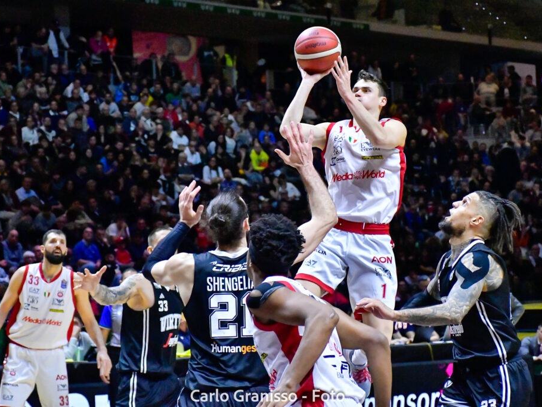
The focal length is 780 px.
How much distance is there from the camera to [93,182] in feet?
43.0

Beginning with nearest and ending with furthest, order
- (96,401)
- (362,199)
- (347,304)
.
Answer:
1. (362,199)
2. (96,401)
3. (347,304)

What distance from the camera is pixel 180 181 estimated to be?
47.8 ft

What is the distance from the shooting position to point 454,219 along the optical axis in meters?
5.16

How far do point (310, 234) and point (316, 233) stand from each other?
0.12 ft

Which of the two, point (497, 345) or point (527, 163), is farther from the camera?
point (527, 163)

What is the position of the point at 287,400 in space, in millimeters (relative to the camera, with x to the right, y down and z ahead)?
(68, 798, 3168)

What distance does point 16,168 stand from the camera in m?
12.7

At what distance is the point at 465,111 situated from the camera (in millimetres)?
20658

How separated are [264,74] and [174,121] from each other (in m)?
4.53

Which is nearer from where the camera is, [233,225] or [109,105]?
[233,225]

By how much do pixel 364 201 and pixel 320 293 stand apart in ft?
2.46

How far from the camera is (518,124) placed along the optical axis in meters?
20.2

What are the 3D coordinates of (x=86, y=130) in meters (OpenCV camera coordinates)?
(-3.35, -1.32, 14.15)

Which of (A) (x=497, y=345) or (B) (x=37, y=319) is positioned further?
(B) (x=37, y=319)

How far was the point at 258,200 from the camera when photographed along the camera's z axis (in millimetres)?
14656

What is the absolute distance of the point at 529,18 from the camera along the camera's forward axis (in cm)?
2345

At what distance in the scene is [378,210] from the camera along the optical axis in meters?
5.76

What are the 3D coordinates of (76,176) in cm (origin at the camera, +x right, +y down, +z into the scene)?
(-329, -46, 1315)

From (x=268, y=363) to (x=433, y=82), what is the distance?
69.3 ft

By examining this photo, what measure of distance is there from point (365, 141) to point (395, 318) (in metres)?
1.94

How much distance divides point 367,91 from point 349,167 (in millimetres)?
585

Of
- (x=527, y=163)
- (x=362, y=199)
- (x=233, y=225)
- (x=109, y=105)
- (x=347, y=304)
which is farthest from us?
(x=527, y=163)
